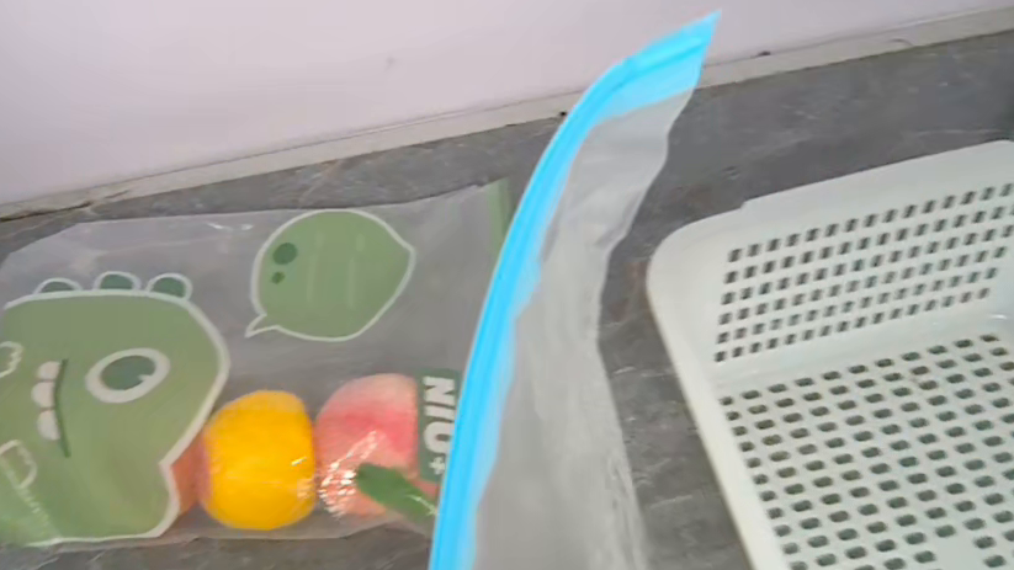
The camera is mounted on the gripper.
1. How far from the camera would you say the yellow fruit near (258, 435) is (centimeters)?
43.9 centimeters
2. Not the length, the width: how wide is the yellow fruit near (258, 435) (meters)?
0.058 meters
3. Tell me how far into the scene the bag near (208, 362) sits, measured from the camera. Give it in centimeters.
46.7 centimeters
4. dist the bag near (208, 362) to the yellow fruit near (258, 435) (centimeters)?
5.6 centimeters
